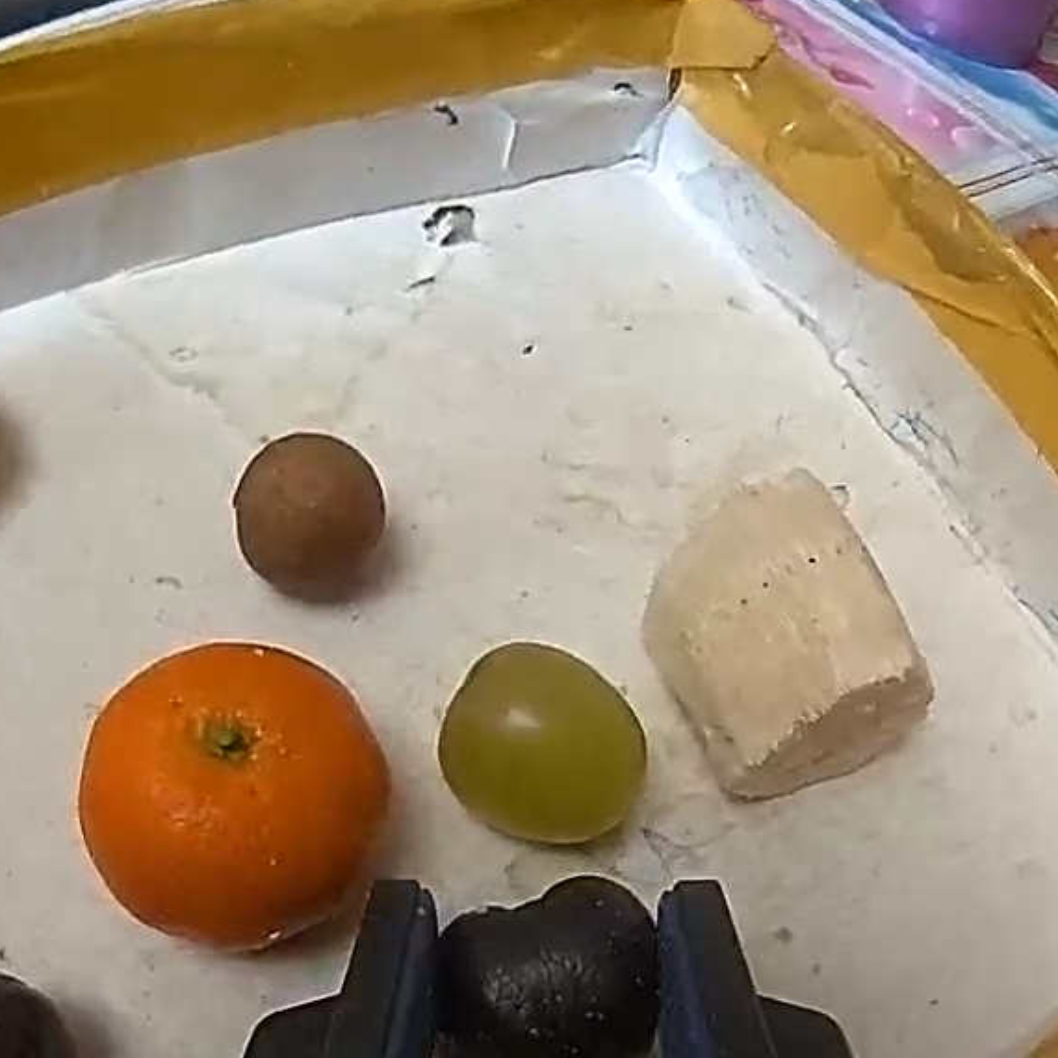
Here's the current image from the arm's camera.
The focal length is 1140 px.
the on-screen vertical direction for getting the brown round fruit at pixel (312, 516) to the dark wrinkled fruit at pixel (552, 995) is down
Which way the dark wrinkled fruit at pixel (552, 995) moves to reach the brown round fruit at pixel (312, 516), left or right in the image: left.
